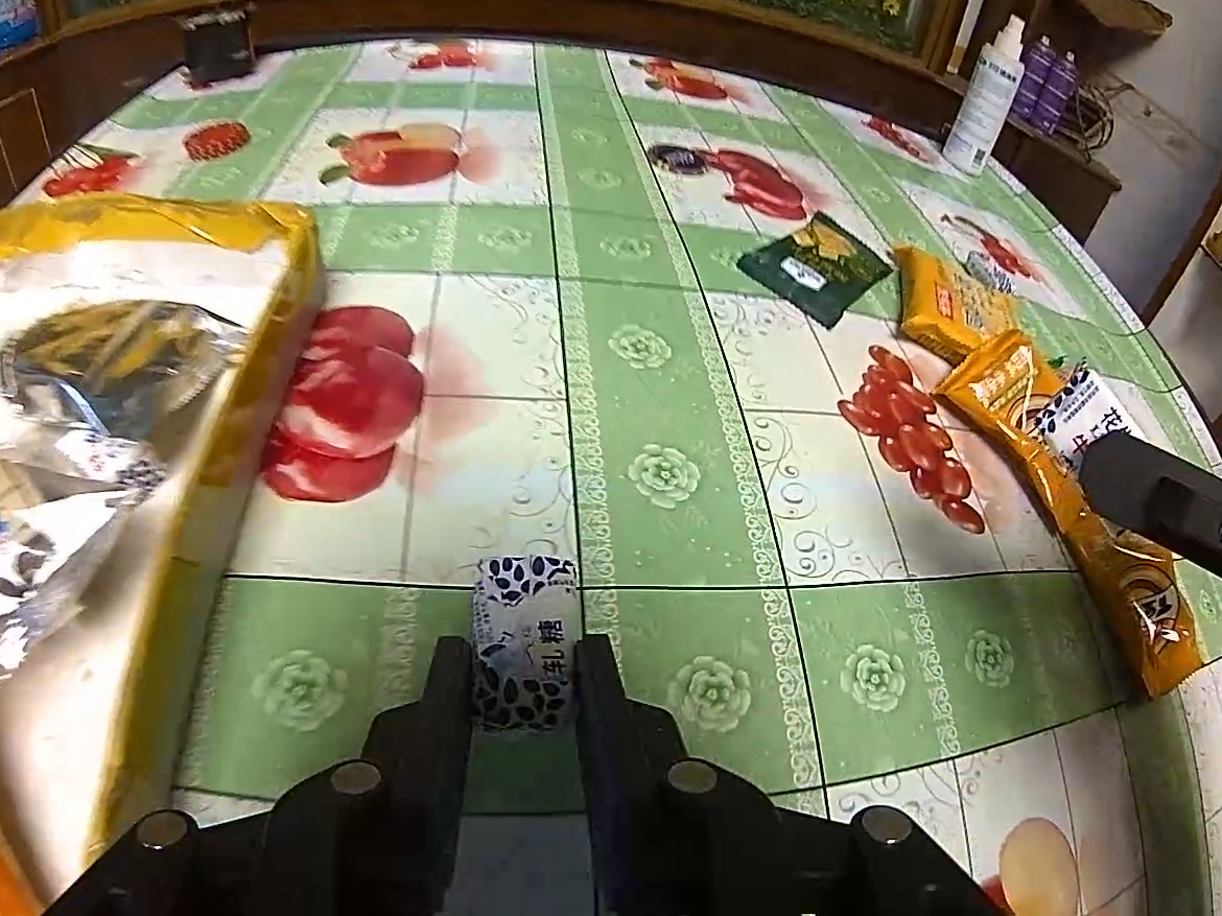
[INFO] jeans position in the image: not in this picture
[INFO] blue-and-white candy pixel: (526, 639)
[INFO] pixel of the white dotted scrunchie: not in frame
